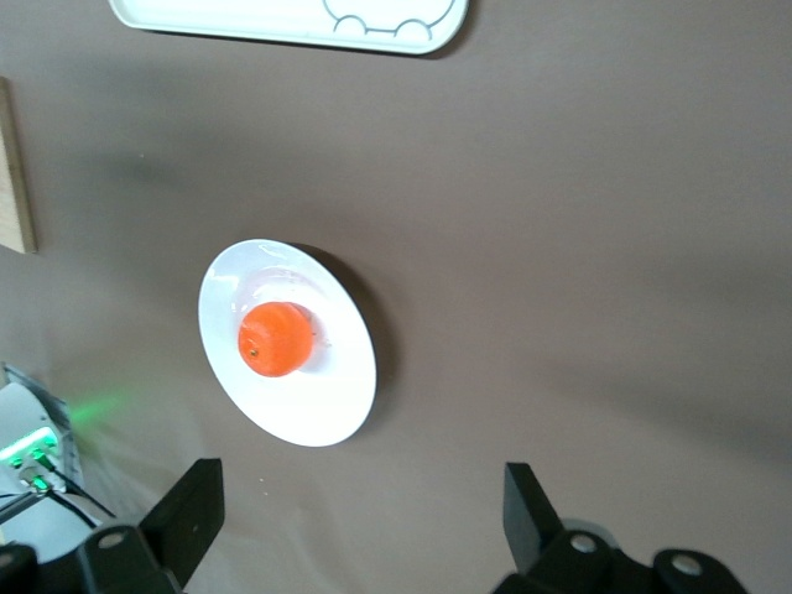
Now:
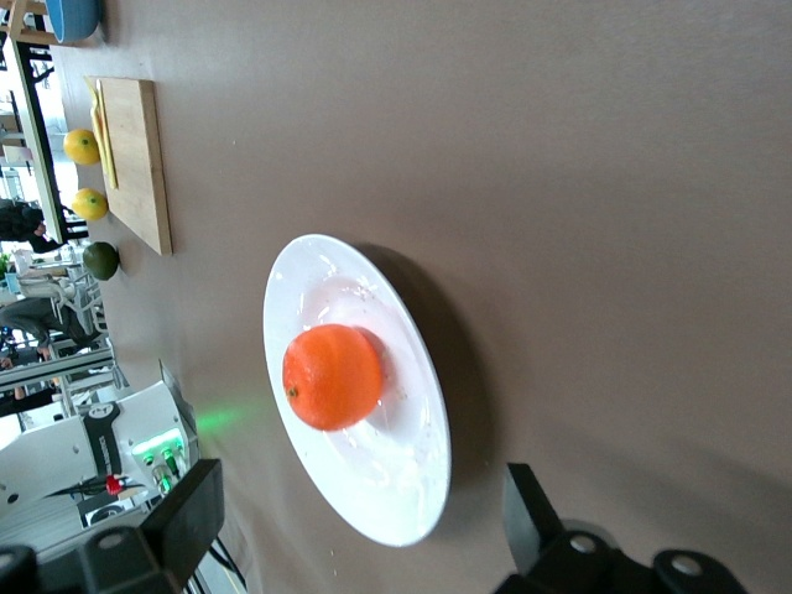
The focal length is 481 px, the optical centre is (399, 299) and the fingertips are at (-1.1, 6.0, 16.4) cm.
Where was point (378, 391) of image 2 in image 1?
[310, 345]
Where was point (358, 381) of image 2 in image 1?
[300, 338]
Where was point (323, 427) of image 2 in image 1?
[274, 374]
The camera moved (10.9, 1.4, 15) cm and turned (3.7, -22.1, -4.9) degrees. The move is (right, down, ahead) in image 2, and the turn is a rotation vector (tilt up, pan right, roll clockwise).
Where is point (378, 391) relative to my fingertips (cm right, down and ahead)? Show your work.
Match in image 1: (310, 345)
Lens distortion: small
With the camera's turn undone = (310, 345) rotated by (-3.7, 22.1, 4.9) degrees = (493, 377)
Shift in x = 493 − 378 = 115 px
Pixels from centre = 493 − 399 = 94 px
Depth = (focal length × move right − pixels from centre × move ahead) / shift = (481 × 10.9 − 94 × 15) / 115 = (5242.9 − 1410) / 115 = 3832.9 / 115 = 33.3 cm
Right of the camera = (x − centre x) × depth / focal length = (378 − 399) × 33.3 / 481 = -1.5 cm
Down from the camera = (y − centre y) × depth / focal length = (391 − 299) × 33.3 / 481 = 6.4 cm
Offset = (right, down, depth) − fingertips = (-1.5, 6.4, 33.3) − (-1.1, 6.0, 16.4) = (-0.4, 0.4, 16.9) cm
Between the fingers? no
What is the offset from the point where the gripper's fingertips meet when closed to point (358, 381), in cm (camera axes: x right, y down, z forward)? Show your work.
Match in image 1: (300, 338)
Lens distortion: small
With the camera's turn undone = (300, 338) rotated by (-3.7, 22.1, 4.9) degrees = (483, 369)
Shift in x = 483 − 358 = 125 px
Pixels from centre = 483 − 399 = 84 px
Depth = (focal length × move right − pixels from centre × move ahead) / shift = (481 × 10.9 − 84 × 15) / 125 = (5242.9 − 1260) / 125 = 3982.9 / 125 = 31.9 cm
Right of the camera = (x − centre x) × depth / focal length = (358 − 399) × 31.9 / 481 = -2.7 cm
Down from the camera = (y − centre y) × depth / focal length = (381 − 299) × 31.9 / 481 = 5.4 cm
Offset = (right, down, depth) − fingertips = (-2.7, 5.4, 31.9) − (-1.1, 6.0, 16.4) = (-1.6, -0.6, 15.5) cm
Between the fingers? no
